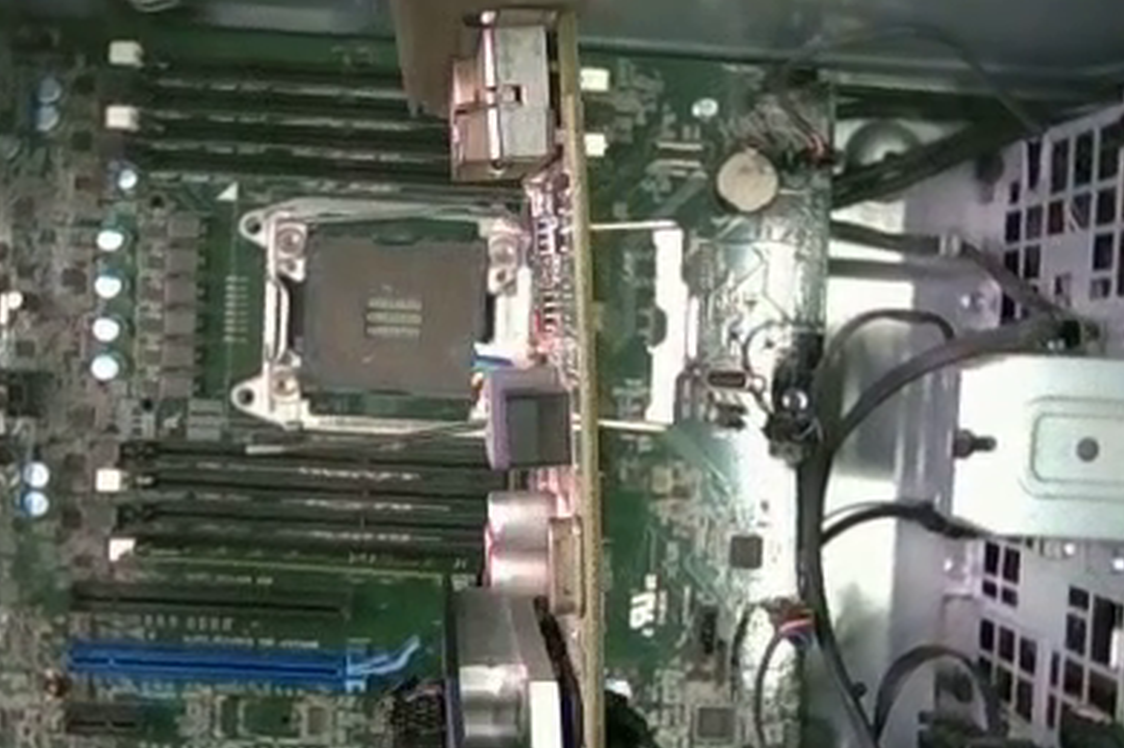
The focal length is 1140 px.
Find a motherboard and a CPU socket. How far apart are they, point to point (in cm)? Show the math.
Motherboard: pixel (197, 405), depth ≈ 37.2 cm
CPU socket: pixel (397, 298), depth ≈ 37.1 cm
Gap in the image plane ≈ 7.4 cm
Depth gap = 37.2 - 37.1 = 0.1 cm
Straight-line distance = sqrt(gap in the image plane^2 + depth gap^2) = sqrt(7.4^2 + 0.1^2) = 7.4 cm
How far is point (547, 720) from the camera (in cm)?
11.6
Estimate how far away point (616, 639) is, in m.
0.38
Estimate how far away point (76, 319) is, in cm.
37.0
